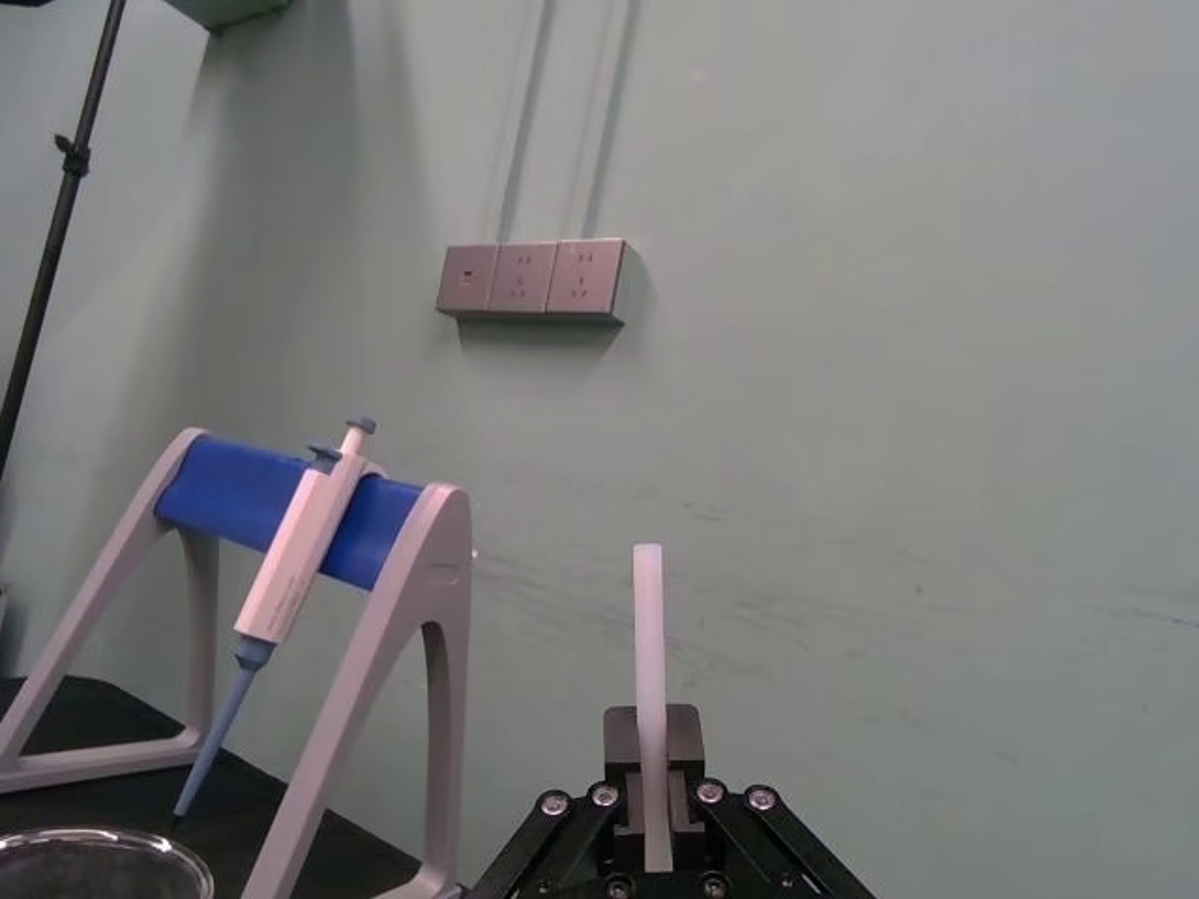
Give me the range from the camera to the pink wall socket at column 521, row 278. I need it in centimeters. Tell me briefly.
That's 87.9 cm.
